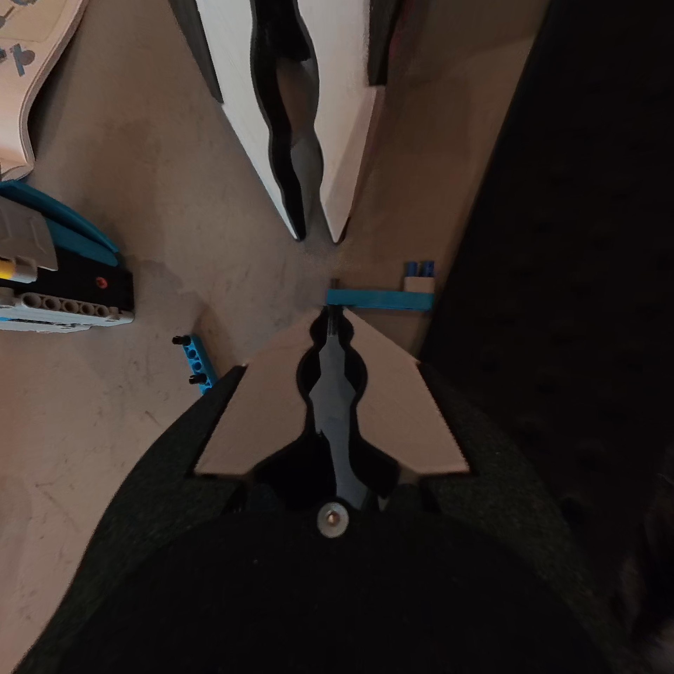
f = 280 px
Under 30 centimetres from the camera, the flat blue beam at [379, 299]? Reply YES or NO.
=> YES
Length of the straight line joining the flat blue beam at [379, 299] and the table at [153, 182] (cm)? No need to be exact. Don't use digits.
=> Seventeen centimetres
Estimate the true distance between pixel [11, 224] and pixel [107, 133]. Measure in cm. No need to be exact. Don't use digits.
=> Twelve centimetres
